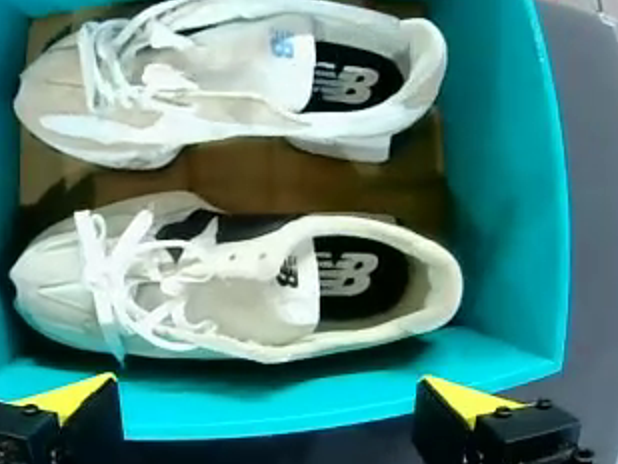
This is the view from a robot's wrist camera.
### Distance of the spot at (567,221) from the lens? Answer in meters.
0.212 meters, roughly.

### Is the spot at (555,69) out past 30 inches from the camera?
no

